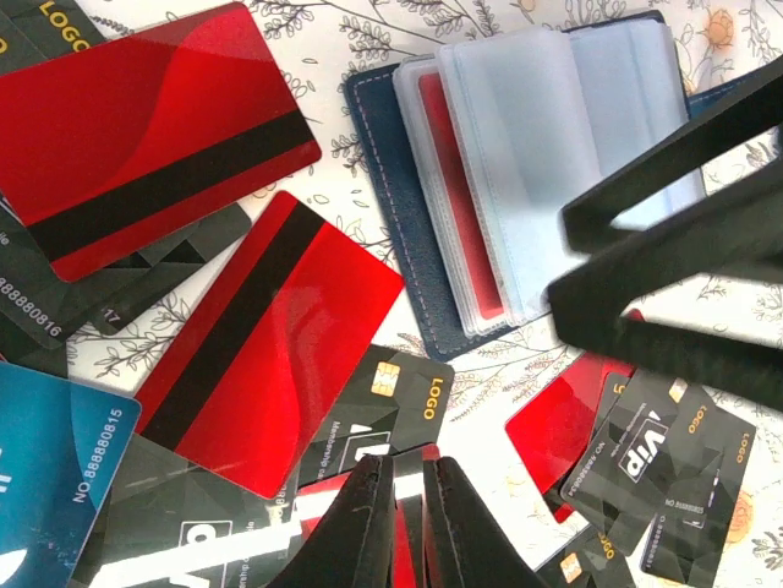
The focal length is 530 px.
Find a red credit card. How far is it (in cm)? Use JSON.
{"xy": [137, 131], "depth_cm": 15.1}
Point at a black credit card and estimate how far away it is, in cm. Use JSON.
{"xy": [385, 415], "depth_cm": 18.6}
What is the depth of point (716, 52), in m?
0.254
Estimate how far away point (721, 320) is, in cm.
25.9
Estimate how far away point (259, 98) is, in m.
0.166
